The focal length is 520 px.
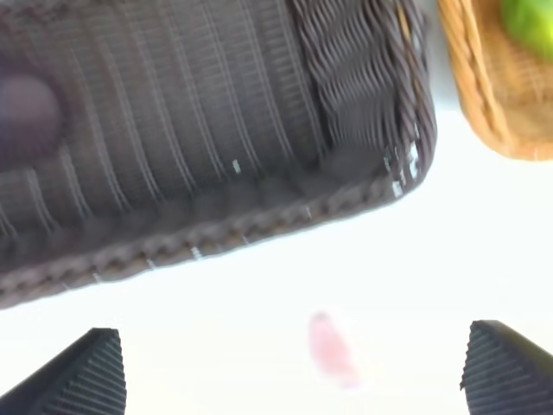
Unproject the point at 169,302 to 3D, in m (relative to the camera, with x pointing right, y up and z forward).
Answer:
(-0.066, -0.055, 0.315)

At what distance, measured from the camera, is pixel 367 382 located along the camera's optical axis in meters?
0.321

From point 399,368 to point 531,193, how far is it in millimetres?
130

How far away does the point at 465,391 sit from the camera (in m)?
0.122

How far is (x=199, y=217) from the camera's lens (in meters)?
0.241

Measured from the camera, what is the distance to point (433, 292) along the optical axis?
0.315 metres

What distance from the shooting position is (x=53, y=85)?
0.303 metres

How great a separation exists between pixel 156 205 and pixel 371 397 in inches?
6.81

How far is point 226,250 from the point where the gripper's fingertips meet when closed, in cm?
9.4

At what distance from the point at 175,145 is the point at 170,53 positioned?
0.052 m

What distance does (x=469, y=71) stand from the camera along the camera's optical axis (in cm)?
24.1

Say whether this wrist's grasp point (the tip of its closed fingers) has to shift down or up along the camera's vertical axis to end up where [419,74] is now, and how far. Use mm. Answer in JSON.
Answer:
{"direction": "up", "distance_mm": 85}

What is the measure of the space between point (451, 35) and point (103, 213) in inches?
8.26

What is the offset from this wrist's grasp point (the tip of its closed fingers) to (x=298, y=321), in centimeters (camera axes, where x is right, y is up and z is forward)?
(0.7, -3.6, 19.3)

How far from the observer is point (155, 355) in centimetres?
31.8

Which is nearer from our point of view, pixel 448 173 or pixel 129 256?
pixel 129 256

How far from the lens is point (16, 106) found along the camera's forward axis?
30.3 centimetres

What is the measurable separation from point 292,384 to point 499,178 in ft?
0.571

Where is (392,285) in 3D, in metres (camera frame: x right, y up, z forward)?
(0.067, -0.045, 0.315)

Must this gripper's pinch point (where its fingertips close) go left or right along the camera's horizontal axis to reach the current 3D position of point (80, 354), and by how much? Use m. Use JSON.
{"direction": "left", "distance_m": 0.042}

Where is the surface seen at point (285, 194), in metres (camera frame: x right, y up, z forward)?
(0.002, 0.008, 0.248)

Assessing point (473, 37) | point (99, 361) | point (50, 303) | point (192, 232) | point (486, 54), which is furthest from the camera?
point (50, 303)

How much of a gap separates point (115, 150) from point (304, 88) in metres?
0.115

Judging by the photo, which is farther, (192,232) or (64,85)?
(64,85)

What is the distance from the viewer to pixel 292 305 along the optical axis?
316 mm

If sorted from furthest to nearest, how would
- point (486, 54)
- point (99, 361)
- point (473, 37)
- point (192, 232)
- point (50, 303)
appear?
point (50, 303) > point (486, 54) > point (473, 37) > point (192, 232) > point (99, 361)

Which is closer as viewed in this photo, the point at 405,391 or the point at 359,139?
the point at 359,139
